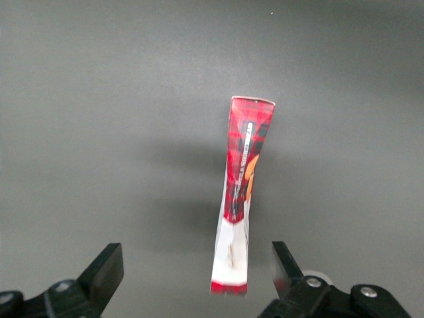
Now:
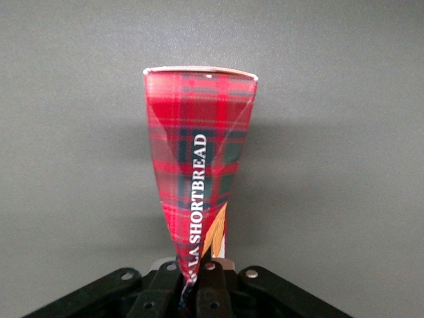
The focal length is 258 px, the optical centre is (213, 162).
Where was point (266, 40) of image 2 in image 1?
[284, 85]
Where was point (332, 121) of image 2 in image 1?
[315, 136]
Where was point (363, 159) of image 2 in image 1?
[329, 161]
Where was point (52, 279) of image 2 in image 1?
[132, 203]
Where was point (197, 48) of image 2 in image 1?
[245, 83]
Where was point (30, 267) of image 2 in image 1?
[121, 193]
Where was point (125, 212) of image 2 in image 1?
[185, 169]
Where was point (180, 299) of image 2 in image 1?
on the gripper
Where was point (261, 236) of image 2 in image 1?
[262, 198]
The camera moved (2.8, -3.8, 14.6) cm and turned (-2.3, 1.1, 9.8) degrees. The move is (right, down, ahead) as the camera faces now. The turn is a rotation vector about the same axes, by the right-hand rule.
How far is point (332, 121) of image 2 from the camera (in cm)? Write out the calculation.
In image 1: (315, 136)
Lens distortion: small
Corrected for the turn = (315, 136) rotated by (2.3, -1.1, -9.8) degrees = (303, 109)
Disparity in x = 303 - 332 = -29 px
Pixels from centre = 303 - 213 = 90 px
Depth = (focal length * move right - pixels from centre * move ahead) / disparity = (258 * 2.8 - 90 * 14.6) / (-29) = (722.4 - 1314) / (-29) = -591.6 / (-29) = 20.4 cm
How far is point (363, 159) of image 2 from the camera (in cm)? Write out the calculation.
In image 1: (329, 161)
Lens distortion: small
Corrected for the turn = (329, 161) rotated by (2.3, -1.1, -9.8) degrees = (321, 132)
Disparity in x = 321 - 363 = -42 px
Pixels from centre = 321 - 213 = 108 px
Depth = (focal length * move right - pixels from centre * move ahead) / disparity = (258 * 2.8 - 108 * 14.6) / (-42) = (722.4 - 1576.8) / (-42) = -854.4 / (-42) = 20.3 cm
